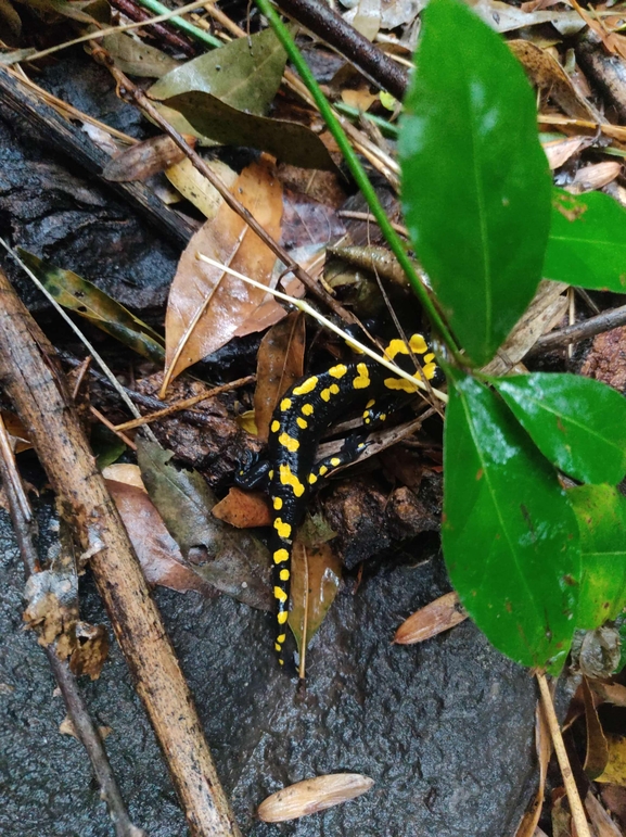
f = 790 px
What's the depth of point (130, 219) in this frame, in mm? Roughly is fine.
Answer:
339 millimeters
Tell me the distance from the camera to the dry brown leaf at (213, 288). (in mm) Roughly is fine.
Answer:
336 millimeters
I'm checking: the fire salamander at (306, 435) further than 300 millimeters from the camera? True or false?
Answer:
true
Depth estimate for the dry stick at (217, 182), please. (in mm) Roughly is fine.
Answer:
321 millimeters
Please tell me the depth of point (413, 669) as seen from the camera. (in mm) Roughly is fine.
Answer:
334 millimeters
